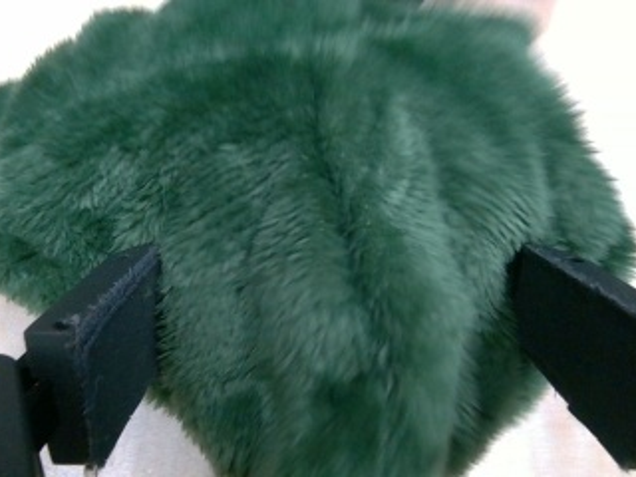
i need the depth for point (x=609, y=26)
18.7 centimeters
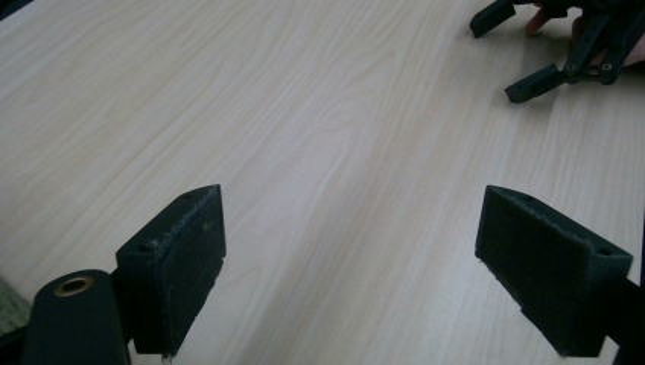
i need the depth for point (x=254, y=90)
29.7 centimeters
